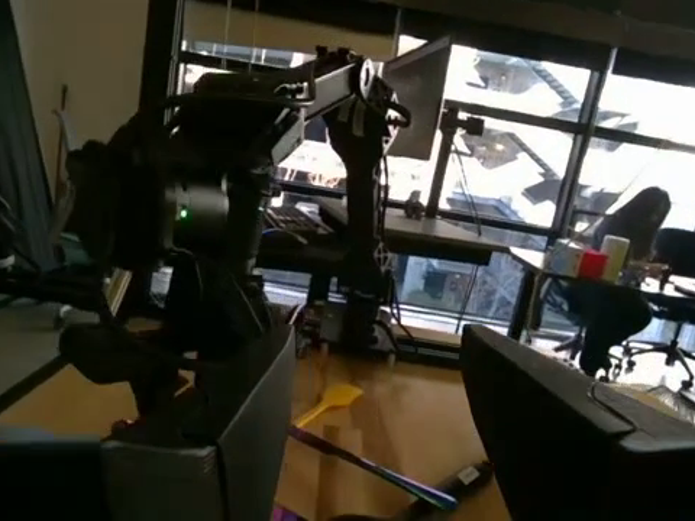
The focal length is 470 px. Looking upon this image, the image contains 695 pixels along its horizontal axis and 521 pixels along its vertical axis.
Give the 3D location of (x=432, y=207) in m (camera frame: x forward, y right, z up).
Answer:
(1.722, 0.309, 0.193)

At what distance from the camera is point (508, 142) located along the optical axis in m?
3.641

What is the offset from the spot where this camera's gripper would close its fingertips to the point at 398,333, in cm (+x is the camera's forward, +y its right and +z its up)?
(72.4, 8.2, -11.1)

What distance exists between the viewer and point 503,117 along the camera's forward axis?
3608mm

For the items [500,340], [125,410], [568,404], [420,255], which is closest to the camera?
[568,404]

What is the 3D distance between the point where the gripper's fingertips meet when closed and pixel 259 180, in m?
0.238

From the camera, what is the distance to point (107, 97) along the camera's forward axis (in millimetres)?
3316

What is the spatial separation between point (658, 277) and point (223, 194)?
2.830 metres

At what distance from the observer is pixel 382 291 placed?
72.9 cm

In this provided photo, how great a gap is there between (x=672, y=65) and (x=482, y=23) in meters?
1.472

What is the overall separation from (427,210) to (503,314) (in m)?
2.195

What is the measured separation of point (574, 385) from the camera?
2.91 inches

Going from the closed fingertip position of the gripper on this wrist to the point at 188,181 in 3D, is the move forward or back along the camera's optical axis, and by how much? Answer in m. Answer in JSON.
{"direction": "forward", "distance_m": 0.163}

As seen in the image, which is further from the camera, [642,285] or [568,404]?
[642,285]

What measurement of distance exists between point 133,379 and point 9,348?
7.986ft

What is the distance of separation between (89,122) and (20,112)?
52.0 centimetres

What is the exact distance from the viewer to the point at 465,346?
0.104m

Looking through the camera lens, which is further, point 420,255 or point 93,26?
point 93,26

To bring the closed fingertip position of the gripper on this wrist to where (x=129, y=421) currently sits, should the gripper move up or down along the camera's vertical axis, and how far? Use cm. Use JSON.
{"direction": "down", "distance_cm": 14.2}

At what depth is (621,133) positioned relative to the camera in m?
3.619

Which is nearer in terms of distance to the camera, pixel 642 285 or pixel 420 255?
pixel 420 255

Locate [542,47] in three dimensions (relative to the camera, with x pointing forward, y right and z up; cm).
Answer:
(348.5, 144.8, 158.8)

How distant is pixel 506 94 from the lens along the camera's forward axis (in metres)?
3.586

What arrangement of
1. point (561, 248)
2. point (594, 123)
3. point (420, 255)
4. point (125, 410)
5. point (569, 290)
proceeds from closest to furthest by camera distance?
point (125, 410) < point (420, 255) < point (561, 248) < point (569, 290) < point (594, 123)

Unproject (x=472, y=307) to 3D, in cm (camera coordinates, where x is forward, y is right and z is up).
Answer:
(366.1, 97.2, -36.6)

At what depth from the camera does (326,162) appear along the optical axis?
356.1 cm

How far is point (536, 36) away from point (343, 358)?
3.569 meters
